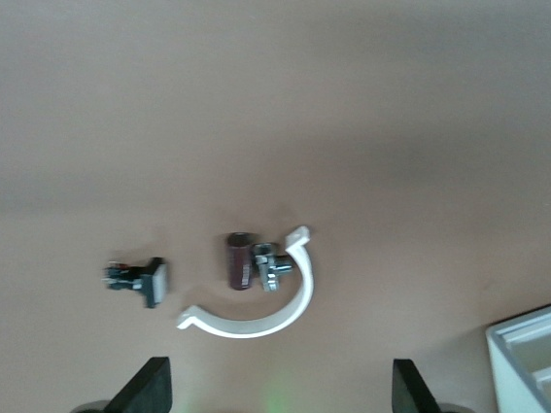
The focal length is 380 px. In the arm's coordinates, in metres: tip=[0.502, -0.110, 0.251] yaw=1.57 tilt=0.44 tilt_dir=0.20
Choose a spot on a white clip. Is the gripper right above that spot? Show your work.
White clip: pixel (246, 328)
Where the gripper would land: (270, 173)
Offset right in the image ≈ -0.043 m
Offset up in the image ≈ -0.204 m
Image right, in the arm's axes = (cos(yaw), sin(yaw)) = (cos(1.57), sin(1.57)) = (0.001, 1.000)
Image up, in the arm's axes = (-sin(yaw), cos(yaw)) = (-1.000, 0.001)
Move = offset right × image right + offset up × image up = -0.043 × (0.001, 1.000) + (-0.204) × (-1.000, 0.001) = (0.204, -0.043) m
Goal = tip + move = (0.502, -0.110) + (0.204, -0.043) = (0.706, -0.153) m
Distance to move = √(0.204² + (-0.043)²) = 0.208 m
Lined up (within 0.02 m)? 0.208 ≥ 0.02, so no
